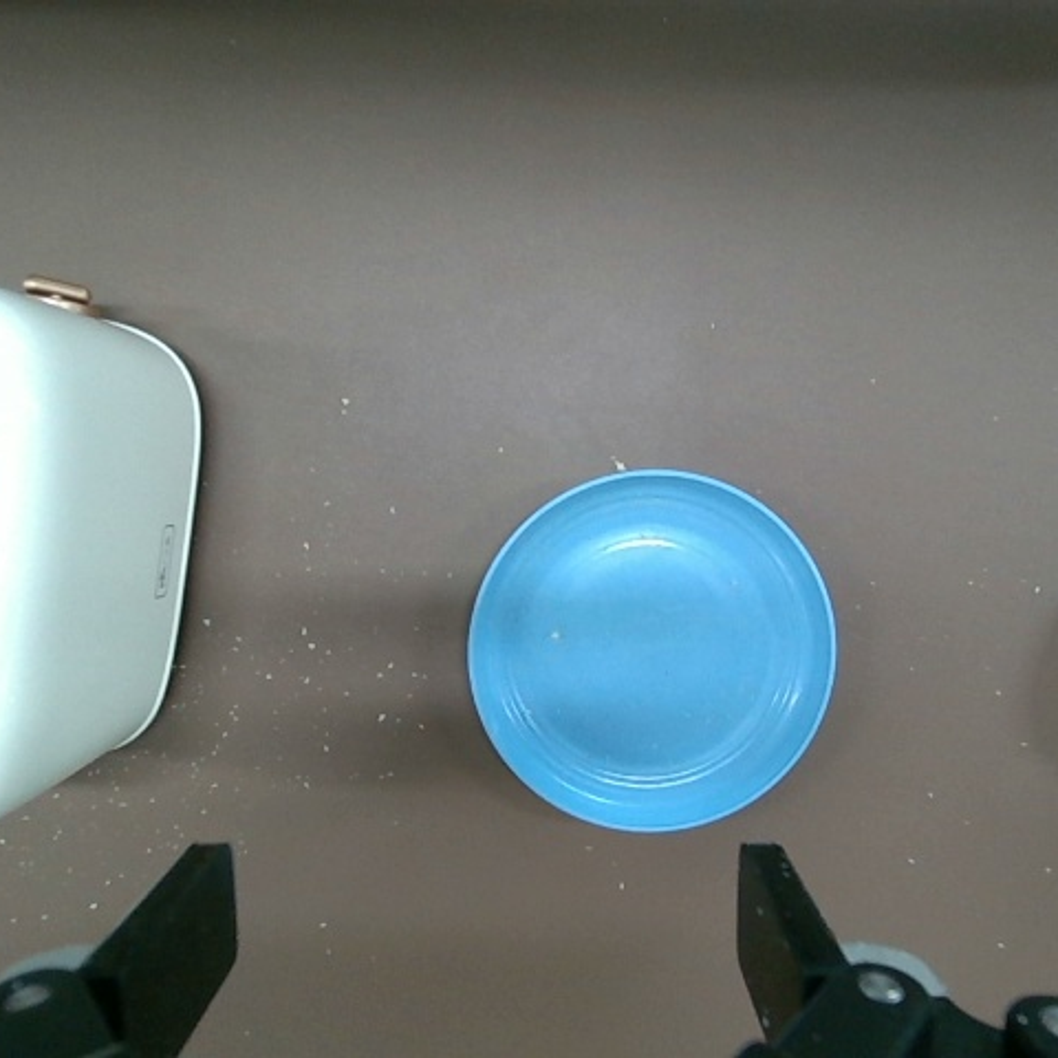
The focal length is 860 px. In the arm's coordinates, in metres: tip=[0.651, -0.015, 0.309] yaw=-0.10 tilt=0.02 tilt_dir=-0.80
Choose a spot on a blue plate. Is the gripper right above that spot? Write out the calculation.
Blue plate: pixel (651, 644)
Going straight down, the gripper lands at: (516, 596)
Error right in the image: about 0.074 m
Error up in the image: about -0.030 m
Image right, in the arm's axes = (cos(yaw), sin(yaw)) = (cos(-0.10), sin(-0.10)) = (0.995, -0.100)
Image up, in the arm's axes = (-sin(yaw), cos(yaw)) = (0.100, 0.995)
Move = error right * image right + error up * image up = 0.074 * (0.995, -0.100) + (-0.030) * (0.100, 0.995) = (0.071, -0.037) m
Goal = tip + move = (0.651, -0.015) + (0.071, -0.037) = (0.722, -0.052) m
Length of the move = sqrt(0.071^2 + (-0.037)^2) = 0.080 m
Lined up (within 0.02 m)? 0.080 >= 0.02, so no
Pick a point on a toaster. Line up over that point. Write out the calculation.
Toaster: pixel (18, 430)
Going straight down, the gripper lands at: (516, 596)
Error right in the image: about -0.176 m
Error up in the image: about 0.091 m
Image right, in the arm's axes = (cos(yaw), sin(yaw)) = (cos(-0.10), sin(-0.10)) = (0.995, -0.100)
Image up, in the arm's axes = (-sin(yaw), cos(yaw)) = (0.100, 0.995)
Move = error right * image right + error up * image up = -0.176 * (0.995, -0.100) + 0.091 * (0.100, 0.995) = (-0.166, 0.108) m
Goal = tip + move = (0.651, -0.015) + (-0.166, 0.108) = (0.485, 0.093) m
Length of the move = sqrt((-0.166)^2 + 0.108^2) = 0.198 m
Already lined up (within 0.02 m)? 0.198 >= 0.02, so no
